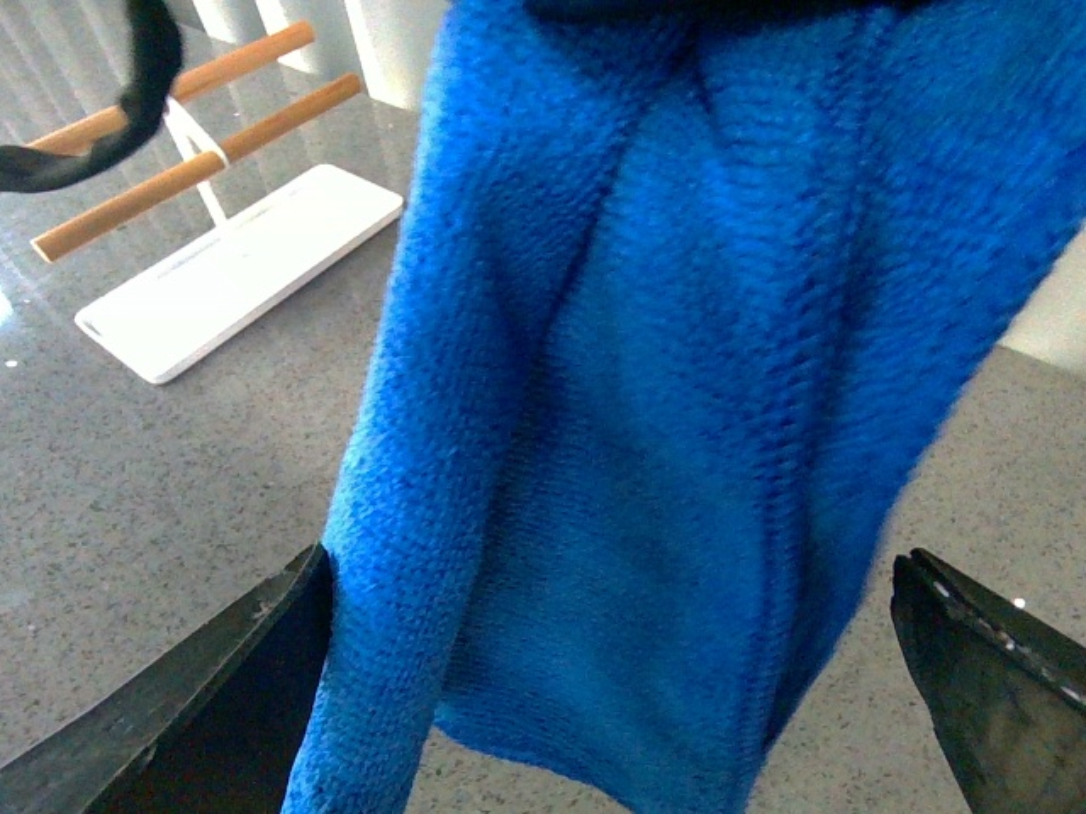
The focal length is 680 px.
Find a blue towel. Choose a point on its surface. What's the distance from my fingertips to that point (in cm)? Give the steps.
Where the fingertips would meet: at (596, 566), depth ≈ 10.0 cm
Blue towel: at (718, 250), depth ≈ 7.3 cm
Forward = object depth − fingertip depth = 7.3 − 10.0 = -2.7 cm
Right of the fingertips ≈ 1.1 cm
Down from the fingertips ≈ -4.0 cm
Distance = √(forward² + right² + down²) = √((-2.7)² + 1.1² + (-4.0)²) = 4.9 cm
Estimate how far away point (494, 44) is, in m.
0.074
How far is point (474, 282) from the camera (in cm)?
8.2
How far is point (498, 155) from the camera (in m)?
0.077
